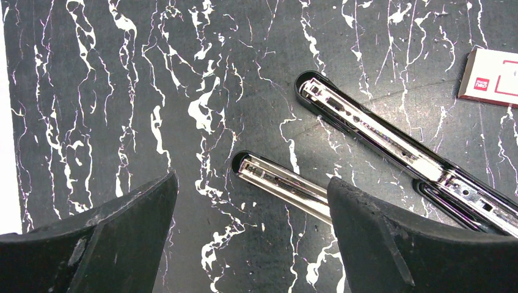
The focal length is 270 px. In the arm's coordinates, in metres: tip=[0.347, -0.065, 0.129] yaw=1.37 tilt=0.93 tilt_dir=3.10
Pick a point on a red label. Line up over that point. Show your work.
Red label: at (481, 82)
Going straight down, the gripper lands at: (272, 171)
Error right in the picture ≈ 0.170 m
Error up in the picture ≈ 0.073 m
Picture right, in the arm's axes = (cos(yaw), sin(yaw)) = (cos(1.37), sin(1.37)) = (0.199, 0.980)
Picture up, in the arm's axes = (-sin(yaw), cos(yaw)) = (-0.980, 0.199)
Move = error right × picture right + error up × picture up = 0.170 × (0.199, 0.980) + 0.073 × (-0.980, 0.199) = (-0.038, 0.181) m
Target = tip + move = (0.347, -0.065) + (-0.038, 0.181) = (0.309, 0.116) m
Length of the move = √((-0.038)² + 0.181²) = 0.185 m
Lined up already (within 0.02 m)? 0.185 ≥ 0.02, so no
